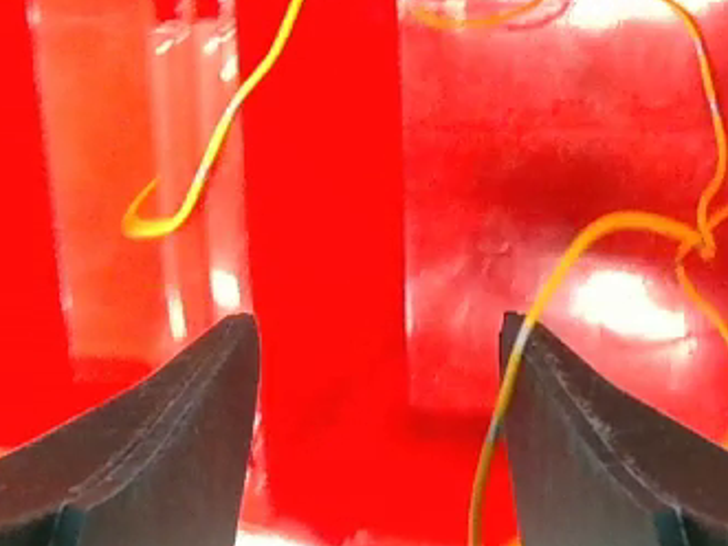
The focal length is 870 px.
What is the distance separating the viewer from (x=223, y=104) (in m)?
0.155

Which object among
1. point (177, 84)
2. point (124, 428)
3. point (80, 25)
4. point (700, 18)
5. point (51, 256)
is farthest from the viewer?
point (51, 256)

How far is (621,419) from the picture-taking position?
0.096m

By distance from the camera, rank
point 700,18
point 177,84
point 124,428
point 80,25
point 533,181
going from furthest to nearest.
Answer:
point 80,25
point 533,181
point 700,18
point 177,84
point 124,428

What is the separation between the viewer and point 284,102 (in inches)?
6.54

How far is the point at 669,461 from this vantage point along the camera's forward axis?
8.4cm

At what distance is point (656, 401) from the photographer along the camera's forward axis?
0.219 m

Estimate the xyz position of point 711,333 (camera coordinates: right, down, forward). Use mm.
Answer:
(84, 15, 208)

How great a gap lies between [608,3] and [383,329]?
0.315 ft

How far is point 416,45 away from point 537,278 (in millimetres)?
67

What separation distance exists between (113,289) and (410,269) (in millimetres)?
103

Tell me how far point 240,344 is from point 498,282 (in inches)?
4.24

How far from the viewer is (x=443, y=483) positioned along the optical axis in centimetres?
22.2

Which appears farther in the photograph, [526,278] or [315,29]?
[526,278]

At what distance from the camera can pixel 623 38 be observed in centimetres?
19.7

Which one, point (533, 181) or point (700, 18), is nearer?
point (700, 18)

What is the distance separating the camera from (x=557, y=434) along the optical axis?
4.01 inches

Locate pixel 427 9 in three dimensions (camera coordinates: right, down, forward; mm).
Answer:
(16, -66, 212)

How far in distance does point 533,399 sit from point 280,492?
0.262 ft

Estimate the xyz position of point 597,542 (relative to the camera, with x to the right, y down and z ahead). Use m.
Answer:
(0.022, 0.026, 0.084)

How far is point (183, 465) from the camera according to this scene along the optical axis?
98 millimetres

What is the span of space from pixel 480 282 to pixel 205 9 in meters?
0.108

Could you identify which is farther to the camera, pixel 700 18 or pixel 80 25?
pixel 80 25
